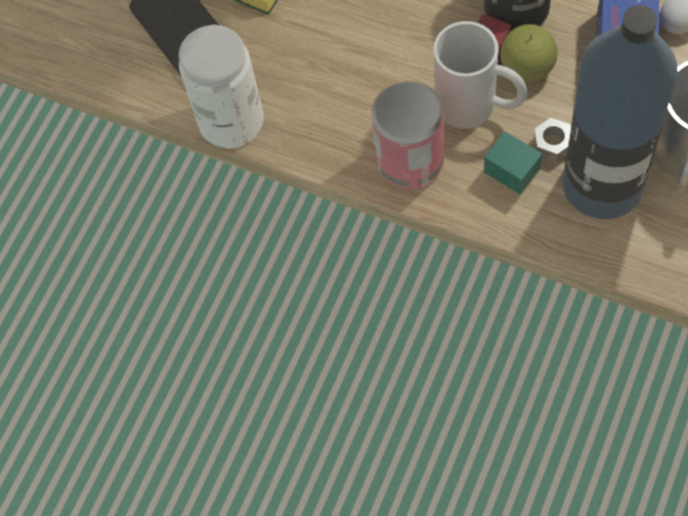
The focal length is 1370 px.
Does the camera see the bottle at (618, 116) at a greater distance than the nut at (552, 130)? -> no
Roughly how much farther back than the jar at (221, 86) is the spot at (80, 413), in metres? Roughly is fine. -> around 0.9m
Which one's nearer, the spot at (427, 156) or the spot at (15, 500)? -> the spot at (427, 156)
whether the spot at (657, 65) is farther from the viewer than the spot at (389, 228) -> no
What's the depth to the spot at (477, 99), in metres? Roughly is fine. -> around 1.5m
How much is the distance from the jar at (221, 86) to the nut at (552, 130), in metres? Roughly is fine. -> around 0.4m
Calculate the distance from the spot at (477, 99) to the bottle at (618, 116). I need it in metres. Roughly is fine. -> around 0.2m
